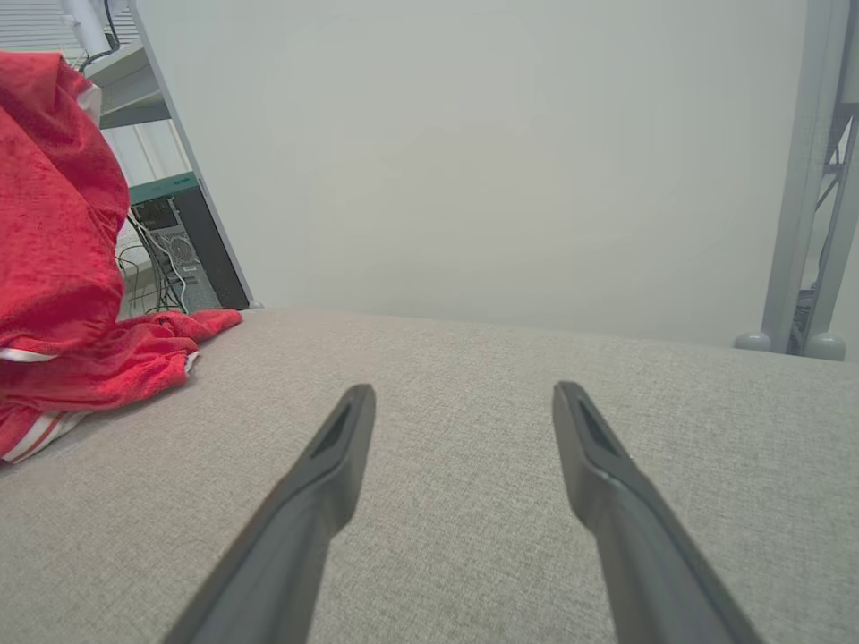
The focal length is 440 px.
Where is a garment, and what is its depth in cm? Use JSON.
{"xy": [11, 224], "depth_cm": 28.3}
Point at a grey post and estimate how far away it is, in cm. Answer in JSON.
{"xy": [815, 179], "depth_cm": 43.4}
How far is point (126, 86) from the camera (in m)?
0.83
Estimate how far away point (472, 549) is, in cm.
17.2
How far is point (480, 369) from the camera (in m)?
0.30
